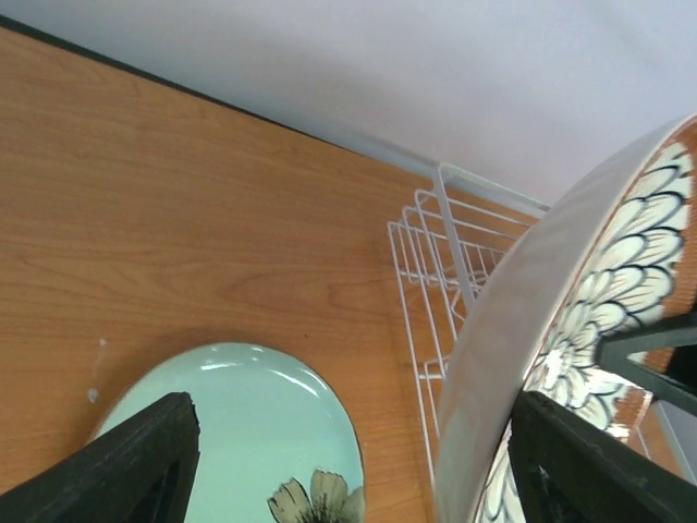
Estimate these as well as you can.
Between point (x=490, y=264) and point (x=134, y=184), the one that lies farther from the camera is point (x=490, y=264).
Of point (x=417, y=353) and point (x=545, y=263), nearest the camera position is point (x=545, y=263).
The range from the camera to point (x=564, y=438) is 7 centimetres.
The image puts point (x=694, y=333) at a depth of 21 centimetres.
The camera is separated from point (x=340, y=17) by 39 centimetres.
